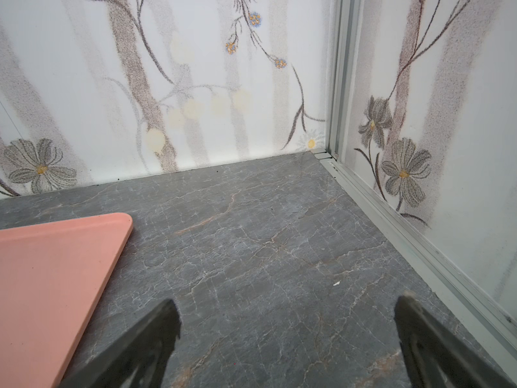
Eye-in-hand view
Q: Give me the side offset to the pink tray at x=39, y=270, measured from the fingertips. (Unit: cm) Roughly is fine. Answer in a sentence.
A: The TCP must translate sideways to align with the pink tray, by 28 centimetres left.
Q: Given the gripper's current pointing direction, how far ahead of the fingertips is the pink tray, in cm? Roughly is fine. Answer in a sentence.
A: Looking down the gripper's axis, the fingertips are behind the pink tray by 13 centimetres.
